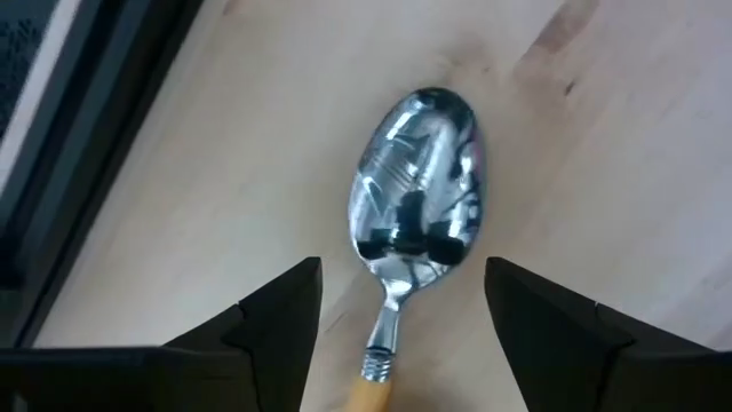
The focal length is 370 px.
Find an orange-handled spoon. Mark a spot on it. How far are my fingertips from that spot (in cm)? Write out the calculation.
Where the fingertips would meet: pixel (404, 274), depth ≈ 11.0 cm
Orange-handled spoon: pixel (418, 172), depth ≈ 10.1 cm
Forward = object depth - fingertip depth = 10.1 - 11.0 = -0.9 cm
Right of the fingertips ≈ 0.3 cm
Down from the fingertips ≈ -2.9 cm
Straight-line distance = √(forward² + right² + down²) = √((-0.9)² + 0.3² + (-2.9)²) = 3.1 cm
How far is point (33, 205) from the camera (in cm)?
12.7
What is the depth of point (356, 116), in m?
0.12
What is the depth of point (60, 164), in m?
0.12
